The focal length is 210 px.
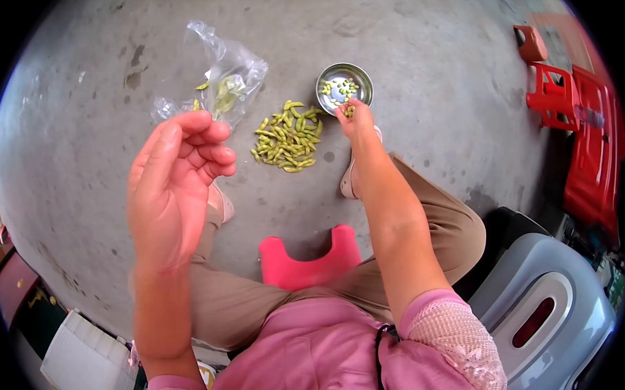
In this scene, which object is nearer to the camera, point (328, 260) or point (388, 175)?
point (388, 175)

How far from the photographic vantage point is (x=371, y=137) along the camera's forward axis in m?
0.37

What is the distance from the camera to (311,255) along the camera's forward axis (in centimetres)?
73.8

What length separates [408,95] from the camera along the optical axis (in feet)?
1.85

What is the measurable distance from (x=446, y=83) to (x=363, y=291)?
0.74 m

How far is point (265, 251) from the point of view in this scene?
2.092ft

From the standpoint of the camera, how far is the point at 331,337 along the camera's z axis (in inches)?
8.56

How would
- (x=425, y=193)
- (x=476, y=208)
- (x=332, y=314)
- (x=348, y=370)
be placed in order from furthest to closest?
(x=476, y=208) > (x=425, y=193) > (x=332, y=314) > (x=348, y=370)

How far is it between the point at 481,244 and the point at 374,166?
0.22 m

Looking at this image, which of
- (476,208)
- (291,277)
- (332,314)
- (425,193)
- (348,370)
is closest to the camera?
(348,370)

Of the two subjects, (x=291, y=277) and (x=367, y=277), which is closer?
(x=367, y=277)

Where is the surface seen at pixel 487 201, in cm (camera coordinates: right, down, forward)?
(88.9, 1.6, 81.5)

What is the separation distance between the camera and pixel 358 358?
16.8cm

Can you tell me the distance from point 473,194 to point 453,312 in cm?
86.8

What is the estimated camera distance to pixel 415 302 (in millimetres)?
186

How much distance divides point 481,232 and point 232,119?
57.5 cm

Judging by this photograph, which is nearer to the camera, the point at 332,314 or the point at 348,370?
the point at 348,370

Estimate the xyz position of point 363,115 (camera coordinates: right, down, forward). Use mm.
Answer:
(100, -158, 394)

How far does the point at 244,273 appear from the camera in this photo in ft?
2.42

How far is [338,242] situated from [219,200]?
13.97 inches

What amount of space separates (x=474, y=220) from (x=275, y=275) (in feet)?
1.60

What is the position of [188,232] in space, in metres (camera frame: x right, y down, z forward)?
(-0.095, 0.028, 0.142)

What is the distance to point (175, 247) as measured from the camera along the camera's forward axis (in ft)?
0.40
